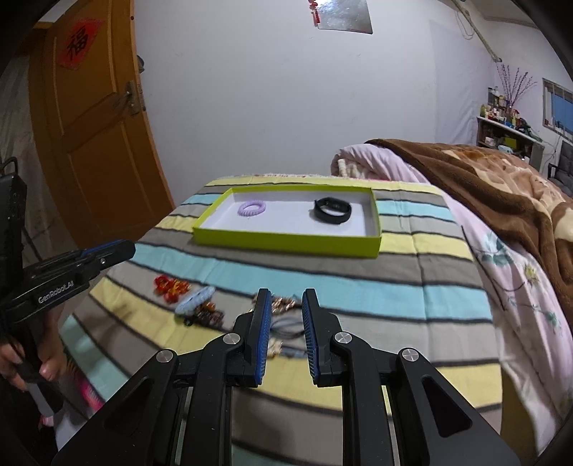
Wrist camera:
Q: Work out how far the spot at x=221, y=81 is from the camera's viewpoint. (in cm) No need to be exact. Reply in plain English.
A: The z-distance from the camera to the spot at x=221, y=81 is 101cm.
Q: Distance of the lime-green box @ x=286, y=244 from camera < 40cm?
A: yes
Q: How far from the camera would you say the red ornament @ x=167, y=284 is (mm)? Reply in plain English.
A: The range from the camera to the red ornament @ x=167, y=284 is 258mm.
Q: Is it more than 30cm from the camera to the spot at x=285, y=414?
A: no
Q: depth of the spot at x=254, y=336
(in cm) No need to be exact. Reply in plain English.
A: The spot at x=254, y=336 appears at a camera distance of 8cm.
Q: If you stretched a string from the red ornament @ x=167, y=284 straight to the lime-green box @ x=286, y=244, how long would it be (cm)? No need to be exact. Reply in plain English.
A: Straight-line distance, the red ornament @ x=167, y=284 to the lime-green box @ x=286, y=244: 17cm.
